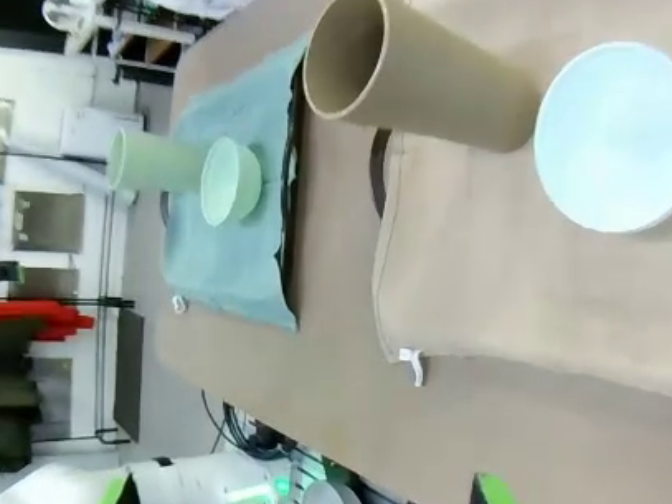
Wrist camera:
What's the distance to the spot at pixel (119,435) from the camera position?
Answer:
427.8 cm
Has the spot at pixel (207,306) got more than 200 cm of space between it and the camera? Reply YES or NO.
Answer:
NO
Which is more close to camera, the spot at pixel (601,430) or the spot at pixel (352,171)?
Answer:
the spot at pixel (601,430)
I need the actual distance from the spot at pixel (119,407) to the spot at pixel (207,306), not the on-screen one.
Answer:
392.7 cm
